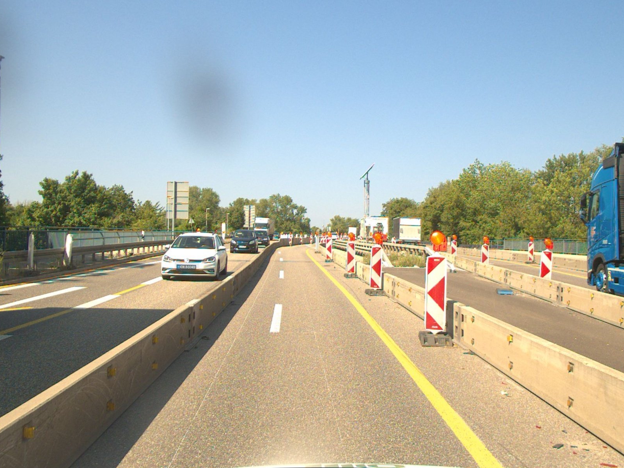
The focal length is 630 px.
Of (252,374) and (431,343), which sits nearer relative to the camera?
(252,374)

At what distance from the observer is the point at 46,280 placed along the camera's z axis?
18.6 m

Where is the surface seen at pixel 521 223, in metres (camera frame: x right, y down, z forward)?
(23.62, -1.17, 70.60)

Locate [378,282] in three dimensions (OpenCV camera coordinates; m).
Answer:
(1.76, 1.20, 16.48)

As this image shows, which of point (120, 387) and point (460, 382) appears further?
point (460, 382)

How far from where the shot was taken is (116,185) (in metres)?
79.1

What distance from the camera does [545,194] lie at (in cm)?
6444

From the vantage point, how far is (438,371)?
22.7ft

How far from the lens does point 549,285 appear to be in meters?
15.8

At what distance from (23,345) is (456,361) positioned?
5540 millimetres

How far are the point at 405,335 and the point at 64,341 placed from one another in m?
4.87

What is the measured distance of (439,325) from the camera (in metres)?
9.14

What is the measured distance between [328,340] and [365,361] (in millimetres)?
1483

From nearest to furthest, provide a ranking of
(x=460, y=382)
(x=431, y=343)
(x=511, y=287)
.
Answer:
1. (x=460, y=382)
2. (x=431, y=343)
3. (x=511, y=287)

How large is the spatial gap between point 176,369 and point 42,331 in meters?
3.55

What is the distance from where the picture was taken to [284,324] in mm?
10538

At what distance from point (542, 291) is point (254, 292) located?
7.55 metres

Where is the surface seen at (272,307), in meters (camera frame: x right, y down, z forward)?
(-0.80, 1.44, 12.93)

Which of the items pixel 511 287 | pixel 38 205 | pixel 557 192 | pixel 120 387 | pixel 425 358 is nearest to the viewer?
pixel 120 387

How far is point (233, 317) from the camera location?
1127 centimetres

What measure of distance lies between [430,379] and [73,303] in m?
9.11

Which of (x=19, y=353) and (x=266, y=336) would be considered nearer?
(x=19, y=353)

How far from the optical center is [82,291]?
51.2 ft
